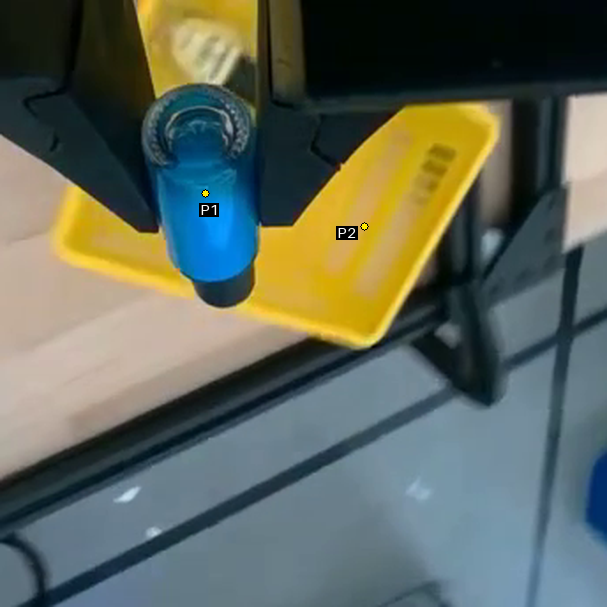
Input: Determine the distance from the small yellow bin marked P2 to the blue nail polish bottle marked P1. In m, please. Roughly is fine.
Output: ~0.20 metres
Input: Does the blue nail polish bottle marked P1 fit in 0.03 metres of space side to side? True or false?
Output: true
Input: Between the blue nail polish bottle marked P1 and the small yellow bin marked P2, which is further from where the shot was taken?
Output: the small yellow bin
